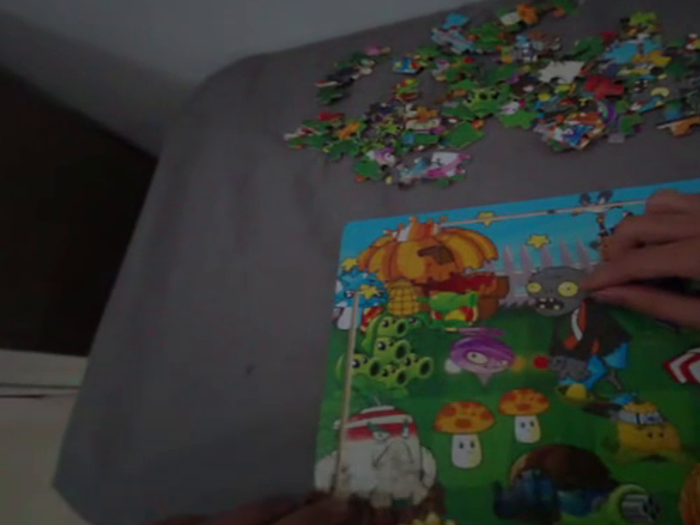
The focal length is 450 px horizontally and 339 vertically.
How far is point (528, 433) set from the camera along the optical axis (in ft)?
0.689

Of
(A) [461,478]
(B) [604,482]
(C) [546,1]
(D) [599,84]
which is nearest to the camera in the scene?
(B) [604,482]

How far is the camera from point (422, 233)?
0.292 meters

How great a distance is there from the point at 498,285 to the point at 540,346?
0.051 metres

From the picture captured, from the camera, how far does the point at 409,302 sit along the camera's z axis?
275 mm

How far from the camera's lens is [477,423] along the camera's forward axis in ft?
0.734

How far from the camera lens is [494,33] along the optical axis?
1.136 feet

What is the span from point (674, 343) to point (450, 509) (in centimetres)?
14.8

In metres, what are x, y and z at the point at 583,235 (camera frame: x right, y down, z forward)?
(0.137, -0.021, 0.243)

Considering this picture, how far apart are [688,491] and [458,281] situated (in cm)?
16.5

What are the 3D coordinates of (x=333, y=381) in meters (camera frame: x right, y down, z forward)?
(-0.007, 0.089, 0.271)

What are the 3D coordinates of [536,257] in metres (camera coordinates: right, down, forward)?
(0.110, -0.003, 0.250)

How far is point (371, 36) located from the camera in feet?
1.322

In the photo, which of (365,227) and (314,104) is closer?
(365,227)

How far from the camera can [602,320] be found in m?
0.217

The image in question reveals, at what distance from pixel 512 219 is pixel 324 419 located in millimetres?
187

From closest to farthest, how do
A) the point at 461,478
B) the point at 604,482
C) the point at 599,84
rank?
the point at 604,482 < the point at 461,478 < the point at 599,84

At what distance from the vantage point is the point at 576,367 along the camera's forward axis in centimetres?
21.3

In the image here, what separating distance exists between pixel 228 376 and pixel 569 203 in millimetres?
250

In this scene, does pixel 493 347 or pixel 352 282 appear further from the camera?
pixel 352 282

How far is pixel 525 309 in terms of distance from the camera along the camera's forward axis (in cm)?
23.9

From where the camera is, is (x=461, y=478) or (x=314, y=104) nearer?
(x=461, y=478)

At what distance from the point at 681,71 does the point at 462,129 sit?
0.516 feet
